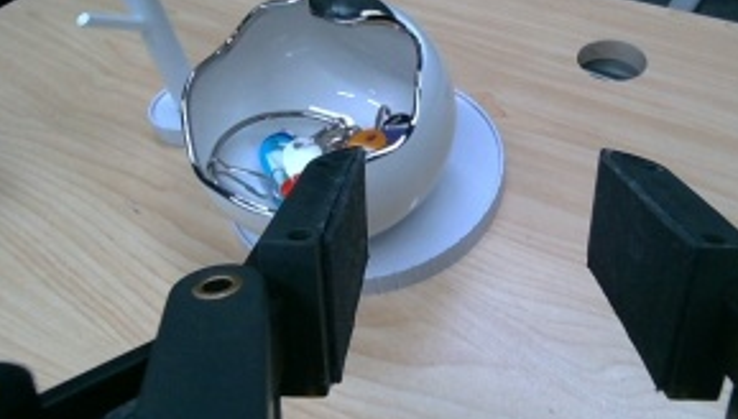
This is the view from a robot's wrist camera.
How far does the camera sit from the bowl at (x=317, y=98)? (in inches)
Its depth is about 12.9 inches.
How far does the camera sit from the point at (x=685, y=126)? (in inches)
Its depth is about 13.1 inches.
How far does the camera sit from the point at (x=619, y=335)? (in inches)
Its depth is about 10.2 inches.
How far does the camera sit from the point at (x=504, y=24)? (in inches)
Its depth is about 16.9 inches.
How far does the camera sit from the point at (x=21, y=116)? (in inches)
Its depth is about 17.6 inches.
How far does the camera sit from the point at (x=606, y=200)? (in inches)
Its depth is about 3.8 inches.
